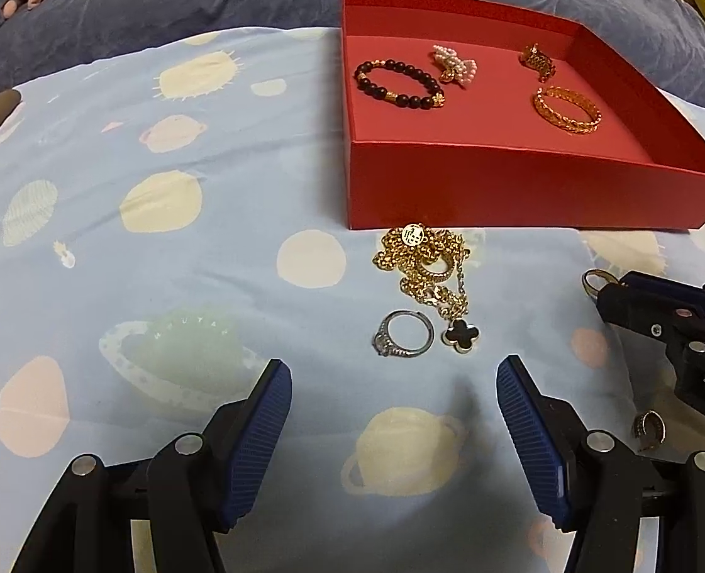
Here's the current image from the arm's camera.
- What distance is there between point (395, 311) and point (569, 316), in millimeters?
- About 78 millimeters.
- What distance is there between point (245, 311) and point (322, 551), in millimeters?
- About 92 millimeters.
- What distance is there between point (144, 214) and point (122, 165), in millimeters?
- About 49 millimeters.
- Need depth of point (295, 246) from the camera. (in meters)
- About 0.167 meters.
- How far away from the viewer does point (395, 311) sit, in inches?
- About 6.0 inches.
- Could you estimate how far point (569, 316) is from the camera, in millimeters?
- About 153 millimeters.
